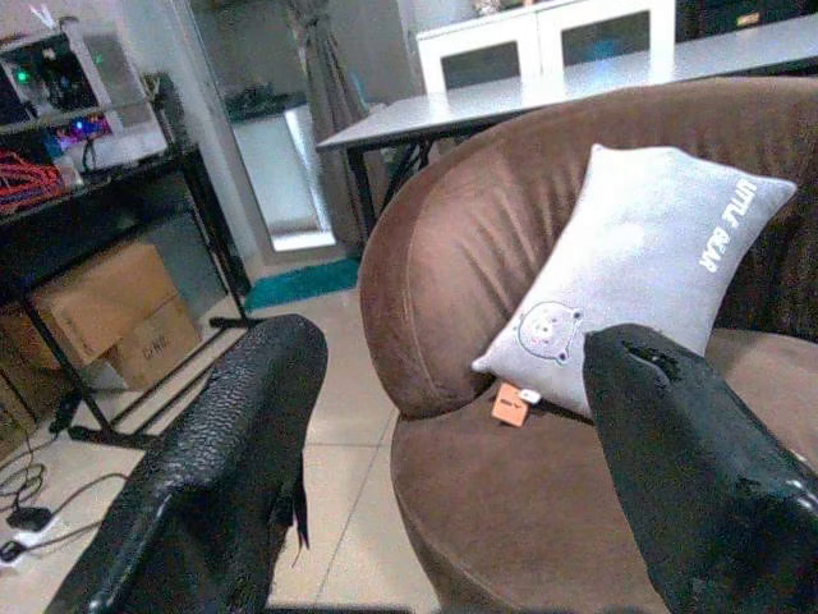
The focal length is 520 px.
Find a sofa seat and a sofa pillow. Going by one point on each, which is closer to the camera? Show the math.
Sofa seat: at (515, 518), depth: about 59.8 cm
Sofa pillow: at (662, 227), depth: about 67.3 cm
Depths: 59.8 < 67.3
Closer to the camera: sofa seat
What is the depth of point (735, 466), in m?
0.061
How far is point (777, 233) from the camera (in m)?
0.762
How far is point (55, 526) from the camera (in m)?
1.284
